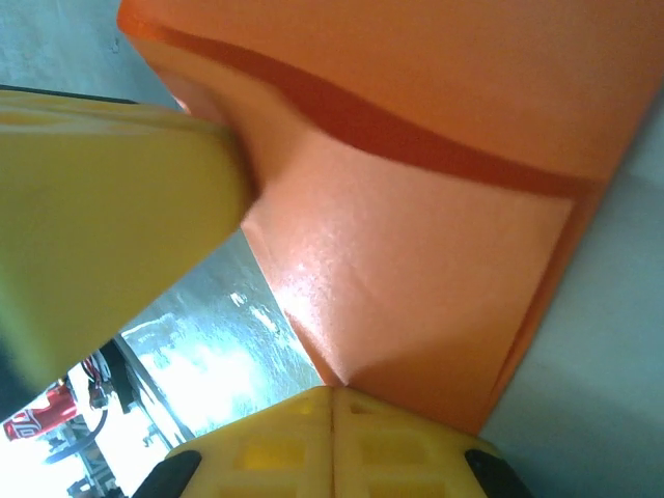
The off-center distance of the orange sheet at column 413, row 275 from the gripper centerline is 12 millimetres right.
